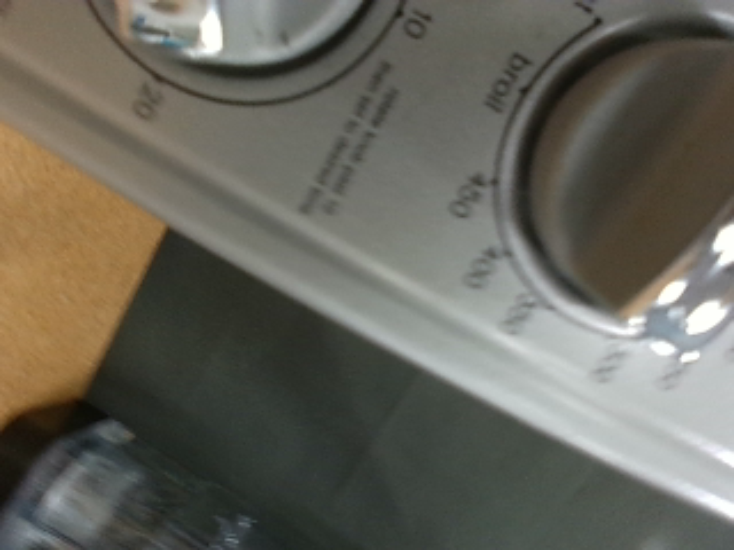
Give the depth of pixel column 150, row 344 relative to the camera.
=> 19.6in
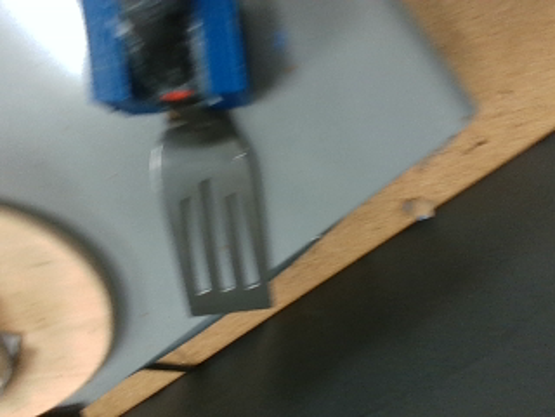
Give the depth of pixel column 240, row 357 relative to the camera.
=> 20.4in
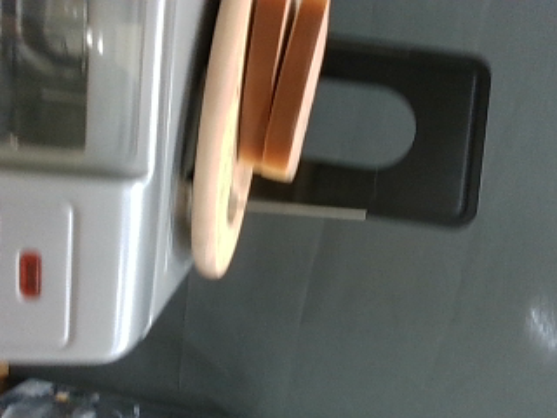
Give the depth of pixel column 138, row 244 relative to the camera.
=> 7.9in
